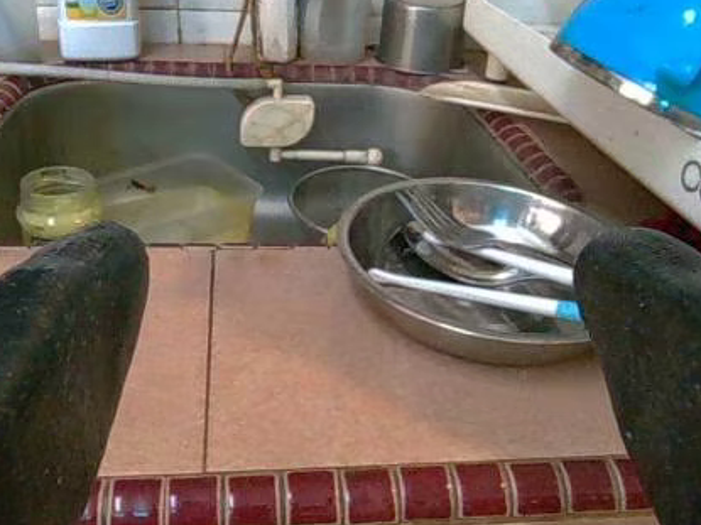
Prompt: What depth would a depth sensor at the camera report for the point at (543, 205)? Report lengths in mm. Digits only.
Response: 358

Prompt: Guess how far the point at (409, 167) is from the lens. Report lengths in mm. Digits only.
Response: 668

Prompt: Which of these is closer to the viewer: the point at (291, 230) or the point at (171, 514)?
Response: point at (171, 514)

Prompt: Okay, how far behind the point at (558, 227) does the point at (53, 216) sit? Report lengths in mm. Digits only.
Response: 87

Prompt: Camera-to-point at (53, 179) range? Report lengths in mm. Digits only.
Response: 449

